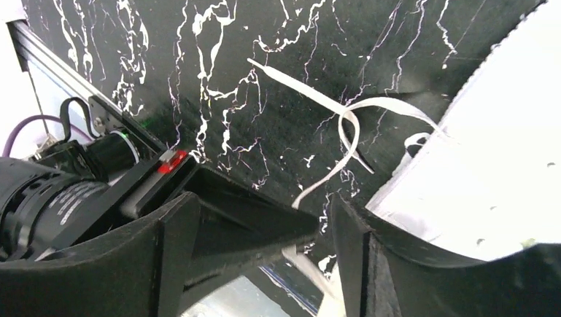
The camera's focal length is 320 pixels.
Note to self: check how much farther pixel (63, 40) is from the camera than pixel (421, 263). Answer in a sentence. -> It's 39.1 cm farther away.
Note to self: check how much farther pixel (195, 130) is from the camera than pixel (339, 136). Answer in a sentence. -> It's 11.1 cm farther away.
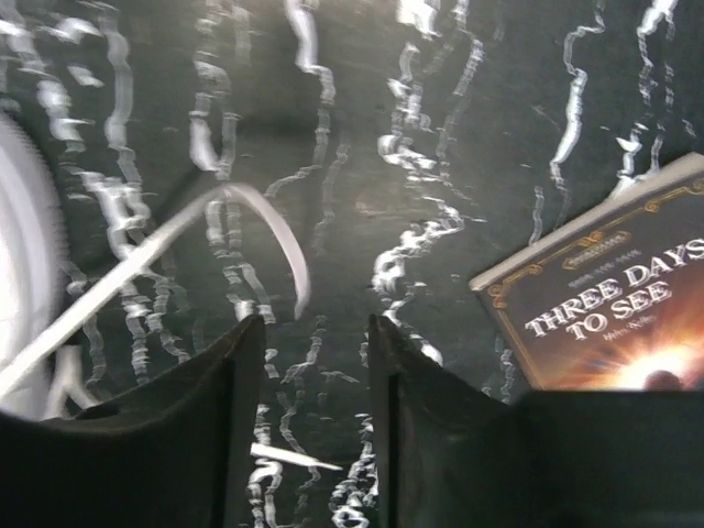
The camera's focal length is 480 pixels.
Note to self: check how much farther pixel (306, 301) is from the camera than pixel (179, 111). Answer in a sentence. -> It's 5.5 cm farther away.
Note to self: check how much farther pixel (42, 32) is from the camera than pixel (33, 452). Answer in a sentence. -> It's 17.9 cm farther away.
